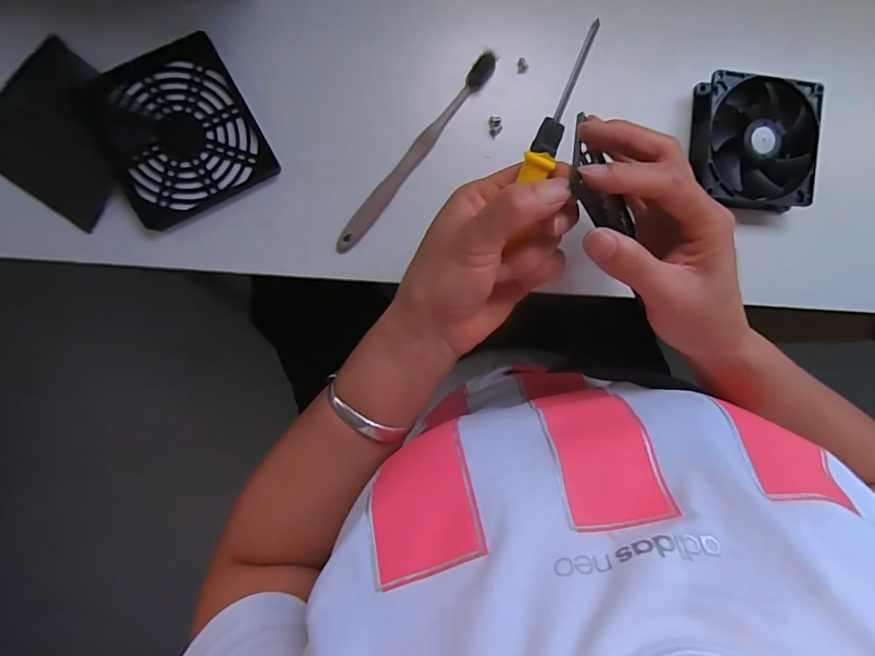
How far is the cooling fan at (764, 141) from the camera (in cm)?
35.9
